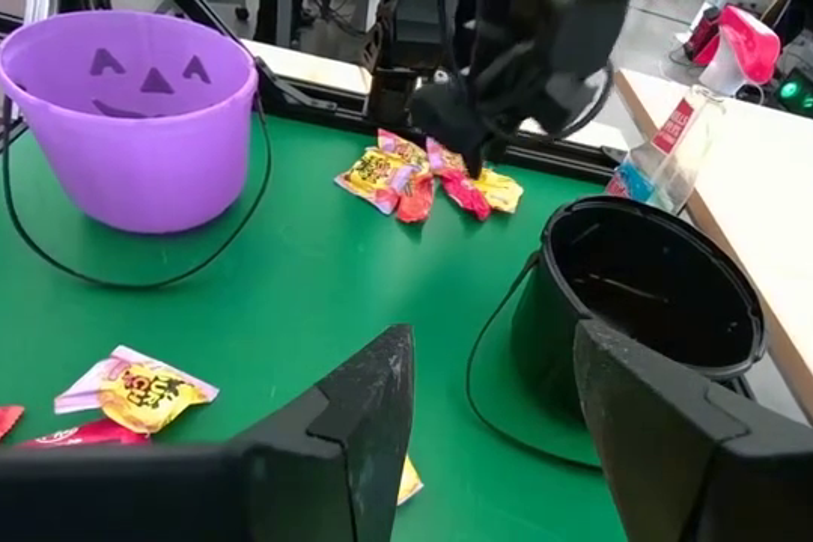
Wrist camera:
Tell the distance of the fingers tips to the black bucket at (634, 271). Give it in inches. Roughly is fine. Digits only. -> 15
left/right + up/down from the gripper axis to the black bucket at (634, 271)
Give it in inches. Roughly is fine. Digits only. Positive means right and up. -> [7, -4]
